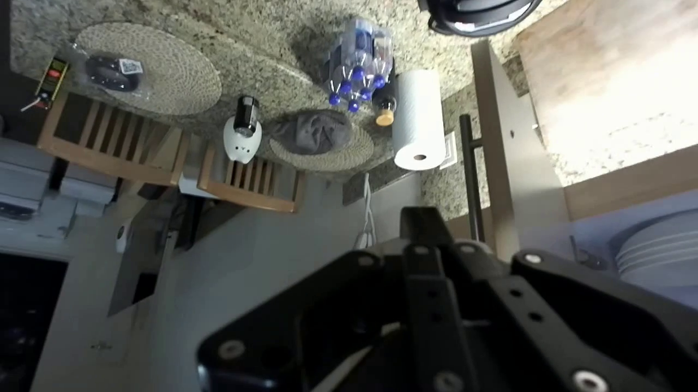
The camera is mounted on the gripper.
> In terms of distance to the camera, which is greater: pixel column 298, row 320 or pixel column 243, row 261?
Pixel column 243, row 261.
> Give the depth of pixel column 299, row 138 relative to the camera. Give it in m.
1.26 m.
> Determine whether pixel column 92, row 115 or pixel column 410, row 292 is closer to the camera.
Pixel column 410, row 292.
> Roughly how far is pixel column 299, row 138 from pixel column 410, row 292 in the actual scene? Give it in m.
1.19 m.
> Say whether pixel column 74, row 106 sits closer to the lens than pixel column 491, row 277 does.
No.
